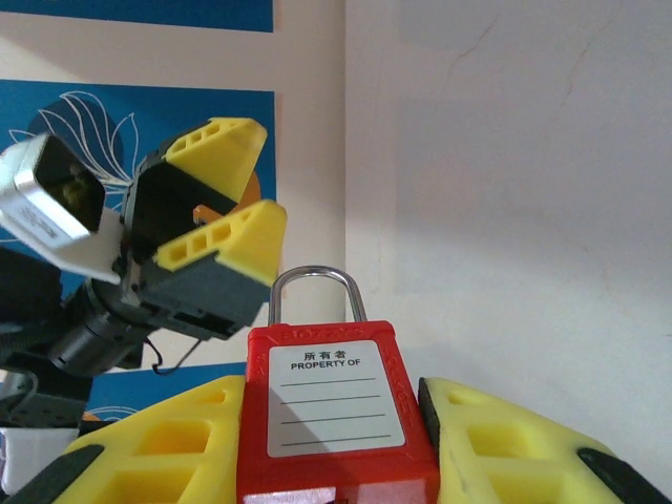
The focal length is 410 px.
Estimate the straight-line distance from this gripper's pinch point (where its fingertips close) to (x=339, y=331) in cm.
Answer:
1.7

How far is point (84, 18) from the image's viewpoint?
2.295ft

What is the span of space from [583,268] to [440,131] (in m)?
0.217

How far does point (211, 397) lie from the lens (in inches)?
3.18

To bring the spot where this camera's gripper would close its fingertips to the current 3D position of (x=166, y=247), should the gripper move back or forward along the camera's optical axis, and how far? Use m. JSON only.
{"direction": "forward", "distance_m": 0.110}

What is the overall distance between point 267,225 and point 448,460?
0.150 meters

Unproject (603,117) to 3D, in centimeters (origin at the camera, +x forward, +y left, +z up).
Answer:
(22.6, -14.9, 7.5)

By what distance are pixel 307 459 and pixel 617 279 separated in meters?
0.216

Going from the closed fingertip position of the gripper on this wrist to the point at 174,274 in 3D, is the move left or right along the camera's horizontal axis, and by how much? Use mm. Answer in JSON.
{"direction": "left", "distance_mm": 75}

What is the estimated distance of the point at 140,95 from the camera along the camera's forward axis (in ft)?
2.413

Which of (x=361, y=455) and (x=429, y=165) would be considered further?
(x=429, y=165)

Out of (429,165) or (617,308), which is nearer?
(617,308)

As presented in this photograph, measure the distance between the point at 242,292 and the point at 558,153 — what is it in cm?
21.2

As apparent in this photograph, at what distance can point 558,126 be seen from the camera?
259 millimetres

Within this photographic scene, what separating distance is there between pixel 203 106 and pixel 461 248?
58.7cm

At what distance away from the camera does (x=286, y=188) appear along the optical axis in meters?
0.809

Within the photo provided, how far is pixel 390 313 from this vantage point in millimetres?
570

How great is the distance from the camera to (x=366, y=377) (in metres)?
0.091

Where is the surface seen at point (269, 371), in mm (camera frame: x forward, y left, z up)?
(93, 15, -27)

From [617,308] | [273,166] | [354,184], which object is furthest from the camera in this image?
[273,166]

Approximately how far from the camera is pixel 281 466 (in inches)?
2.89

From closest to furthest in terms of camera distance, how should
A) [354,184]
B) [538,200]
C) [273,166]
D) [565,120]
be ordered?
[565,120] < [538,200] < [354,184] < [273,166]

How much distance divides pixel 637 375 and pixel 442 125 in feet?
0.907

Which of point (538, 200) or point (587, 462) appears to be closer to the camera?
point (587, 462)

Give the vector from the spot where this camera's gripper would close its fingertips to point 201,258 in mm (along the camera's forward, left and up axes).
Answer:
(96, 62, 30)

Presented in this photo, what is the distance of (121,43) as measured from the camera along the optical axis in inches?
28.23

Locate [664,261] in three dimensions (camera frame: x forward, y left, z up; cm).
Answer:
(19.6, -15.8, -0.5)
